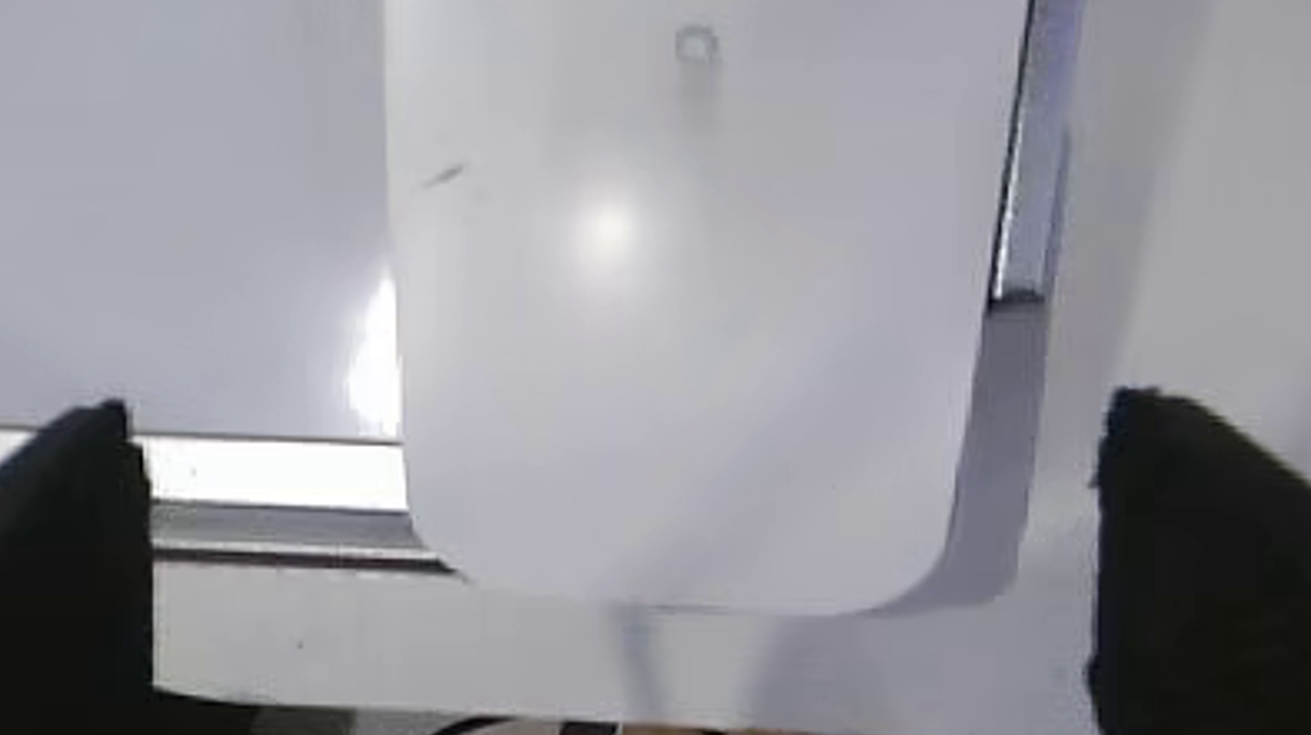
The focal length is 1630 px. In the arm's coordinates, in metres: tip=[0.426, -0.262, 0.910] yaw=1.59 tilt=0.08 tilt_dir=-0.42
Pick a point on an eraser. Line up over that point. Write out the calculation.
Eraser: at (723, 24)
Going straight down, the gripper lands at: (622, 171)
Error right in the image ≈ 0.010 m
Error up in the image ≈ 0.016 m
Image right, in the arm's axes = (cos(yaw), sin(yaw)) = (cos(1.59), sin(1.59)) = (-0.019, 1.000)
Image up, in the arm's axes = (-sin(yaw), cos(yaw)) = (-1.000, -0.019)
Move = error right × image right + error up × image up = 0.010 × (-0.019, 1.000) + 0.016 × (-1.000, -0.019) = (-0.016, 0.010) m
Target = tip + move = (0.426, -0.262) + (-0.016, 0.010) = (0.410, -0.252) m
Length of the move = √((-0.016)² + 0.010²) = 0.019 m
Lined up already (within 0.02 m)? 0.019 < 0.02, so yes
